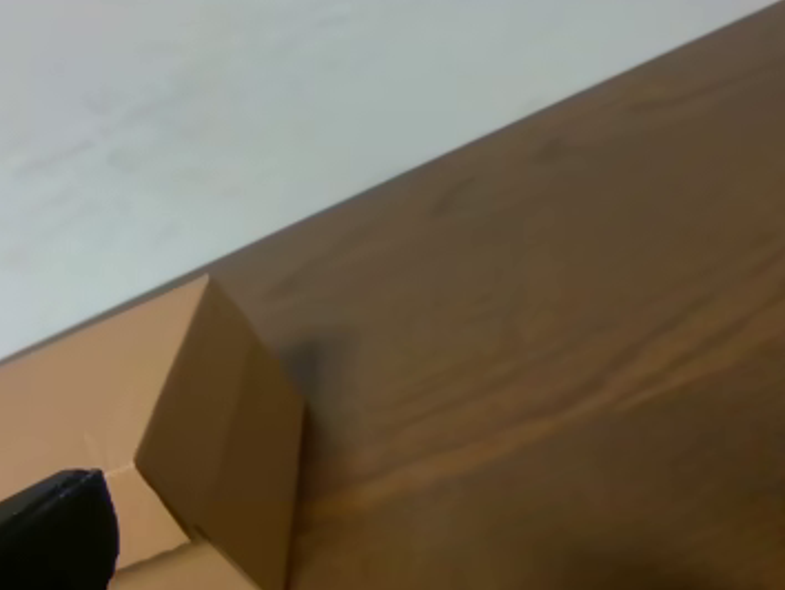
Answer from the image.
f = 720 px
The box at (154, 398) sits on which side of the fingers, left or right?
left

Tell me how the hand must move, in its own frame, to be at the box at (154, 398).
left 119 mm, down 98 mm, forward 164 mm

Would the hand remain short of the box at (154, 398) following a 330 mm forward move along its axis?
no

